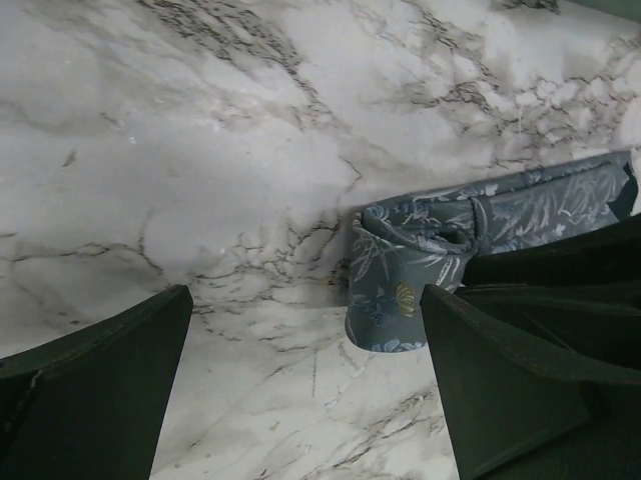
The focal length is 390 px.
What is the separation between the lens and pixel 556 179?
300 mm

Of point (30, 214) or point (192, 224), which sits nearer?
point (30, 214)

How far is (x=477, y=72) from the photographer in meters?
0.233

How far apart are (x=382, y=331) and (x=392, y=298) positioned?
0.017 m

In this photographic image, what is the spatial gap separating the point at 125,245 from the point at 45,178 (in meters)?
0.035

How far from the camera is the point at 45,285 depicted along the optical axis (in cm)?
14.1

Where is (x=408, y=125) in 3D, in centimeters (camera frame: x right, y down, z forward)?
(4.6, -6.5, 21.4)

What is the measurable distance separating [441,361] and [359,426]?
0.151 metres

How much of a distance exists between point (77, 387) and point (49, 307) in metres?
0.080

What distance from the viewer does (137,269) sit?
0.157m

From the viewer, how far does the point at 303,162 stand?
18.5 cm

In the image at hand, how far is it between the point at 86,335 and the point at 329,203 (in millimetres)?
127

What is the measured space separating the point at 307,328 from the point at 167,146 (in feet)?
0.376

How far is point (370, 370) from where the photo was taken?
0.806ft

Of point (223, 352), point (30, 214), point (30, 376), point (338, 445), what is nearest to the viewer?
point (30, 376)

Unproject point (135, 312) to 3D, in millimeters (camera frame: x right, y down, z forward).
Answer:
(-55, 20, 113)

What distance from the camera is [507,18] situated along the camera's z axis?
0.236 metres

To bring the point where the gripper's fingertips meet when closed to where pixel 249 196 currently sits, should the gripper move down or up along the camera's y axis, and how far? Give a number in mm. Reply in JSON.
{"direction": "up", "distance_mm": 40}

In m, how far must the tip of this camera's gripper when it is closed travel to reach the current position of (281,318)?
0.056

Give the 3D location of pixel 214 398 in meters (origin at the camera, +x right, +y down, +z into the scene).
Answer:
(-0.053, 0.075, 0.190)

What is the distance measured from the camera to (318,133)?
18.6 cm

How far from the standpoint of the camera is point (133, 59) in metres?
0.138

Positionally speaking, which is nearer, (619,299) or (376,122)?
(619,299)

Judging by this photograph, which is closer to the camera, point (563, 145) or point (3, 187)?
point (3, 187)

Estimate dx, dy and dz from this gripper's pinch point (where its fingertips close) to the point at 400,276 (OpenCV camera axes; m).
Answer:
(0.041, -0.005, 0.026)

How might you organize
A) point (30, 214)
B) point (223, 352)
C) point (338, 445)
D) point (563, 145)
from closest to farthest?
point (30, 214), point (223, 352), point (338, 445), point (563, 145)

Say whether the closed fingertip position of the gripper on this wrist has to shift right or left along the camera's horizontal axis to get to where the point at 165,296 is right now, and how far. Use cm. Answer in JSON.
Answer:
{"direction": "left", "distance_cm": 4.6}
